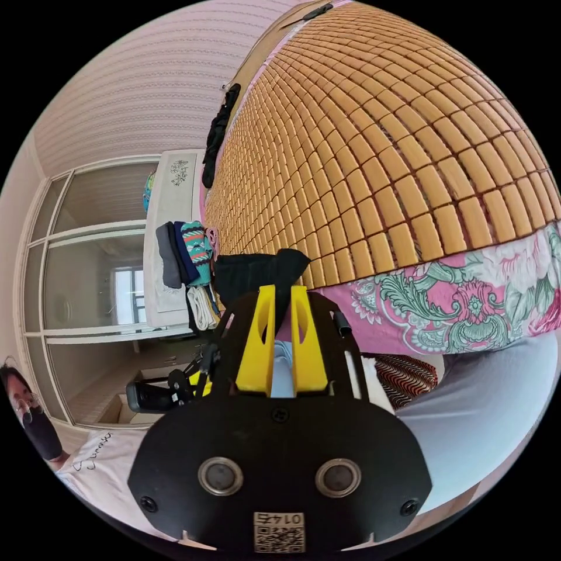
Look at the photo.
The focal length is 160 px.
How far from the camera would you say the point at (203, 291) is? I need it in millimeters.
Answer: around 897 mm
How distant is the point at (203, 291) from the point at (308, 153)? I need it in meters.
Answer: around 0.889 m
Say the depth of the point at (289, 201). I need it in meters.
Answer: around 0.261 m
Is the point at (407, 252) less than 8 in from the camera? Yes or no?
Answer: yes
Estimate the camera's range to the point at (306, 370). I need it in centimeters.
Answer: around 6.3 cm
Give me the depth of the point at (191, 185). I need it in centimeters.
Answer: around 124.6 cm
